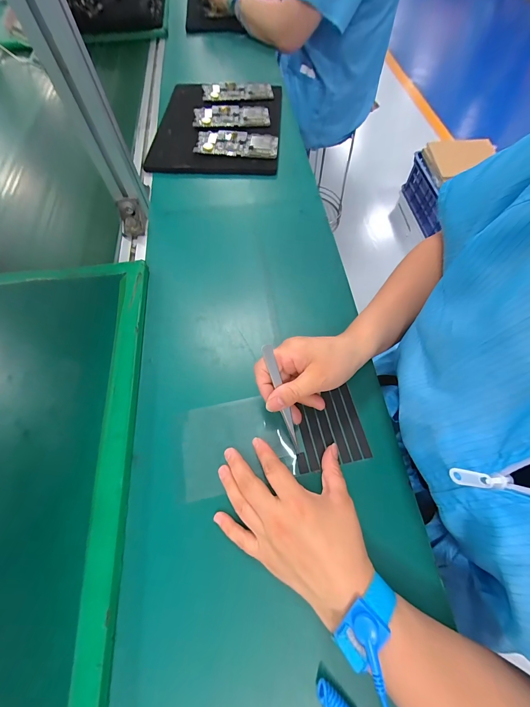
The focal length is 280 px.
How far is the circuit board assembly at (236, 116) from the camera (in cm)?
60.0
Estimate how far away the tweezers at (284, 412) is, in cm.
29.7
